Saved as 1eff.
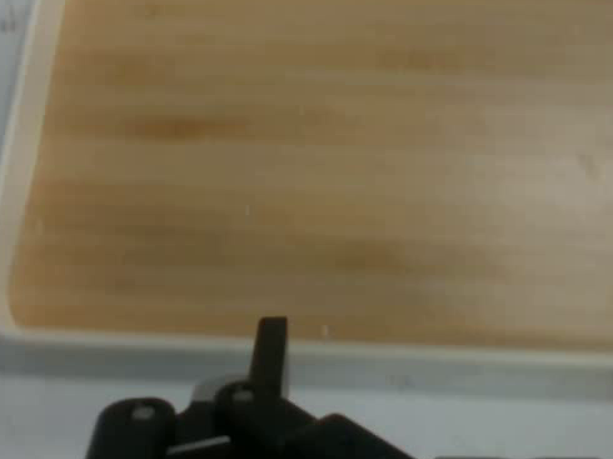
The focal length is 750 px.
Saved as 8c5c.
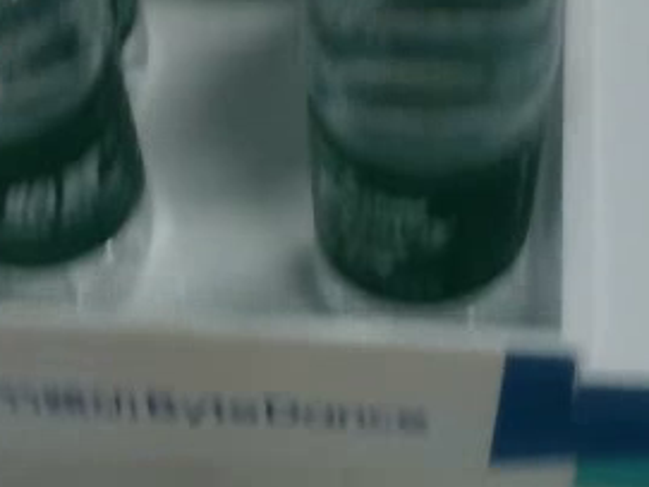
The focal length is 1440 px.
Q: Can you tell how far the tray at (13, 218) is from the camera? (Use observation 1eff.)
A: 324 millimeters.
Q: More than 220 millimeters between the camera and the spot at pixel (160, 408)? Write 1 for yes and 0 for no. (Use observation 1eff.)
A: 0
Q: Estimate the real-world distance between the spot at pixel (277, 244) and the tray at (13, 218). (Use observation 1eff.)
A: That's roughly 111 millimeters.
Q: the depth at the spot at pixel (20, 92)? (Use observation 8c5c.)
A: I'd estimate 347 millimeters.
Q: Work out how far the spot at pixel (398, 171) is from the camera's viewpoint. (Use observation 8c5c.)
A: Estimated at 345 millimeters.
